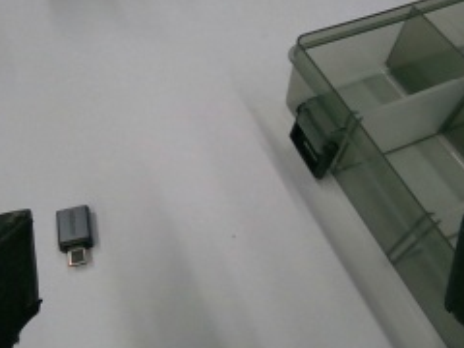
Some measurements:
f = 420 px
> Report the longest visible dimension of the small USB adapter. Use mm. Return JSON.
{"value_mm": 25}
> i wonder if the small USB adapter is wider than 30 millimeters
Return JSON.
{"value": false}
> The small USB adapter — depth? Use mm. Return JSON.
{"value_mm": 180}
